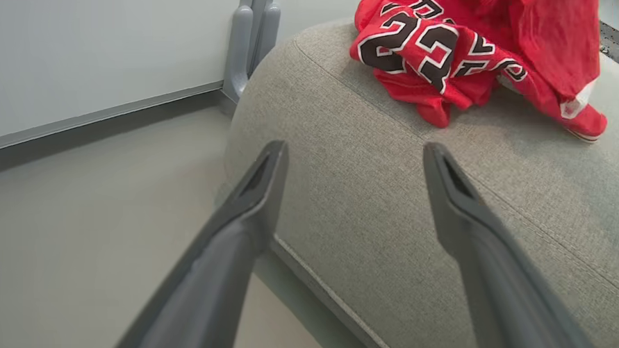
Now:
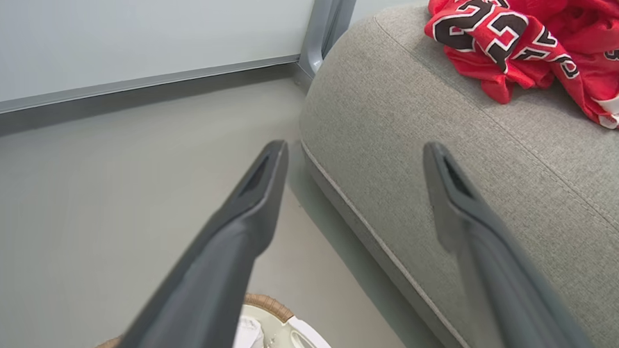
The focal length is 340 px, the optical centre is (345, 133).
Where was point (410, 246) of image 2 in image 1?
[362, 293]
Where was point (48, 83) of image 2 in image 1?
out of view
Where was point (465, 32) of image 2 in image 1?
[393, 52]
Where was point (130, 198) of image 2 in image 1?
[21, 280]
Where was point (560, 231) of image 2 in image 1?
hidden
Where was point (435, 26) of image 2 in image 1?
[361, 48]
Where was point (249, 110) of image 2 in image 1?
[169, 149]
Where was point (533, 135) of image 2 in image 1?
[477, 160]
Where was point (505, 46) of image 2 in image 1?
[438, 63]
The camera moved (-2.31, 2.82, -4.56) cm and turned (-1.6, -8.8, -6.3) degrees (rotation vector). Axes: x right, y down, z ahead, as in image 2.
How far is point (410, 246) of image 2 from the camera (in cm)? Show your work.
Same point in image 1: (362, 293)
Lens distortion: small
Corrected for the turn = (362, 293) rotated by (1.6, 8.8, 6.3) degrees = (397, 288)
Parallax in y = 288 - 246 = 42 px
Pixels from centre = 288 - 133 = 155 px
Depth = (focal length * move down - pixels from centre * move ahead) / parallax = (340 * 2.82 - 155 * (-4.56)) / 42 = (958.8 - (-706.8)) / 42 = 1665.6 / 42 = 39.7 cm
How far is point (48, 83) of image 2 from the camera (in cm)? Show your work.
Same point in image 1: out of view, so can't triangulate
Depth: about 45.2 cm
